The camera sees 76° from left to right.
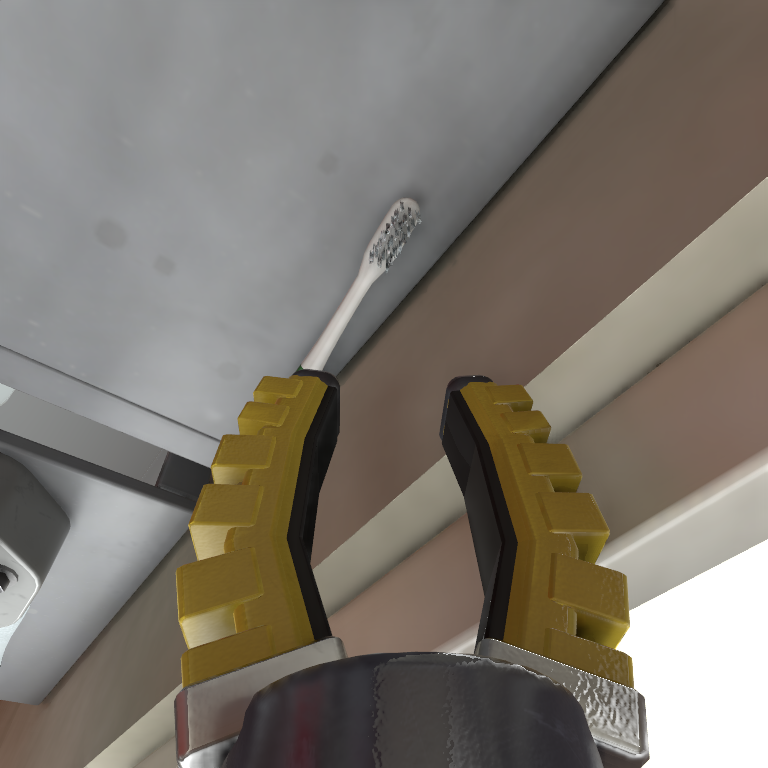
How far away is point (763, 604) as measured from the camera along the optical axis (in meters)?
0.12

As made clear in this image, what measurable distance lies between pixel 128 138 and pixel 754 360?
0.21 meters

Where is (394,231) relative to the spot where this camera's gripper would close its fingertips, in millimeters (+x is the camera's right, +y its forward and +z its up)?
(2, 85, 78)

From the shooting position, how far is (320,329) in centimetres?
23.9

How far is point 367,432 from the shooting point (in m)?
0.20

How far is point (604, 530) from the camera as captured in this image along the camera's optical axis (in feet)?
0.29

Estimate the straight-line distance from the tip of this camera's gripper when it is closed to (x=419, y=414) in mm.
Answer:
57

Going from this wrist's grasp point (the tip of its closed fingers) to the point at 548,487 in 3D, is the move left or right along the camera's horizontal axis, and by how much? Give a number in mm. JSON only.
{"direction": "right", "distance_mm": 30}

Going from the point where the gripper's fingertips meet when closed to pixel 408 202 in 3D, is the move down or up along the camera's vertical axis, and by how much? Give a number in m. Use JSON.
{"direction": "up", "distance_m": 0.088}

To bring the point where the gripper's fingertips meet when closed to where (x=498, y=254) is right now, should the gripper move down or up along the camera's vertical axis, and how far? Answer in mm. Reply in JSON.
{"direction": "up", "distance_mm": 63}

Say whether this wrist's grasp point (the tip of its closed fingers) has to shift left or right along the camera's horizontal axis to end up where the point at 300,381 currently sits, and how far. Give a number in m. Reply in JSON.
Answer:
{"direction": "left", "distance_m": 0.023}

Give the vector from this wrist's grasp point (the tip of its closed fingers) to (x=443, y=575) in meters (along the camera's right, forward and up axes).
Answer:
(0.018, 0.043, -0.049)

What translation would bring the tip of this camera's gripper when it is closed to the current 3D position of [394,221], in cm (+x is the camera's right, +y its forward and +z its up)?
(0.2, 7.4, 7.9)

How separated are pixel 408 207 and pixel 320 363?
3.34 inches

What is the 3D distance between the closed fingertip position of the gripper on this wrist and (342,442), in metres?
0.10

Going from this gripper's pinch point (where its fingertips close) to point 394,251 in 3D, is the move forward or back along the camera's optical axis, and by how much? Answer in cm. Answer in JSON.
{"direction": "forward", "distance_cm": 8.5}

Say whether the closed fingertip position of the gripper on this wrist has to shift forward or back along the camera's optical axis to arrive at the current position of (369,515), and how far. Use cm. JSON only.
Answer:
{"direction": "forward", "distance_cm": 5.2}

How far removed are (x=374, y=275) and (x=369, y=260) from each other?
13 mm

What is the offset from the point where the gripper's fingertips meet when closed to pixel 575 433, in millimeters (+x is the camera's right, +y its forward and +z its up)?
(55, 26, 0)

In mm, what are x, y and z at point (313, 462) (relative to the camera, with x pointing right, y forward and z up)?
(-15, 102, -16)
